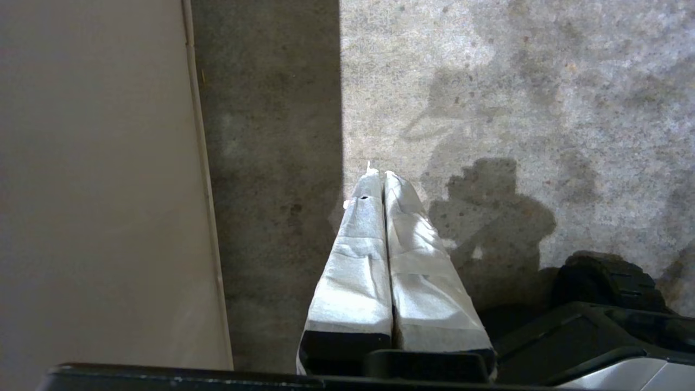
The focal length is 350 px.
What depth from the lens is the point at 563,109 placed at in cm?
46.4

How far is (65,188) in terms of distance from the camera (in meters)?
0.167

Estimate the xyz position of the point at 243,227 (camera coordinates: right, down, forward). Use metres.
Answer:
(-0.158, 0.036, 0.529)

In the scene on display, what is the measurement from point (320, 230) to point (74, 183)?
370mm

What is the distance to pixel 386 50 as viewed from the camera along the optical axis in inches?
17.93

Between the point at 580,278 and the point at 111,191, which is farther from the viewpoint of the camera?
the point at 580,278

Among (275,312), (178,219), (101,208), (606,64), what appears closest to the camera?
(101,208)

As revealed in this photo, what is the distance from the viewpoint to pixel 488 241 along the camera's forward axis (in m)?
0.520

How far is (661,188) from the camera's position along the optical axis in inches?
19.07

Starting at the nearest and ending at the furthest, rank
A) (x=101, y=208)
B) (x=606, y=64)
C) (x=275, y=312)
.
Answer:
(x=101, y=208)
(x=606, y=64)
(x=275, y=312)

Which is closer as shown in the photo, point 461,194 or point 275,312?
point 461,194

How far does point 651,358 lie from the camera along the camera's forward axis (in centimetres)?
27.7

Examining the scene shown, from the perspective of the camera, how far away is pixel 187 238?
30.0 cm

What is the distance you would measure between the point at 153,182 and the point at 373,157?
306 millimetres

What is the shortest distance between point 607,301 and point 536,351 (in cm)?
16.1

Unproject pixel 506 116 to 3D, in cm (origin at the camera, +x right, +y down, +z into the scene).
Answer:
(21.3, -11.7, 47.0)

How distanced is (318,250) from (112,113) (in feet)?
1.208

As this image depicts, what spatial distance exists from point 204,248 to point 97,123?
6.84 inches

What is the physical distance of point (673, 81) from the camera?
44.7 cm

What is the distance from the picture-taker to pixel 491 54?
450 millimetres

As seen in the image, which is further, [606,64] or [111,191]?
[606,64]

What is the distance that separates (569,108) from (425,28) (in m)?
0.219

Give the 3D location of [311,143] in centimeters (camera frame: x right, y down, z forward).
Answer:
(-5.1, -8.3, 49.2)
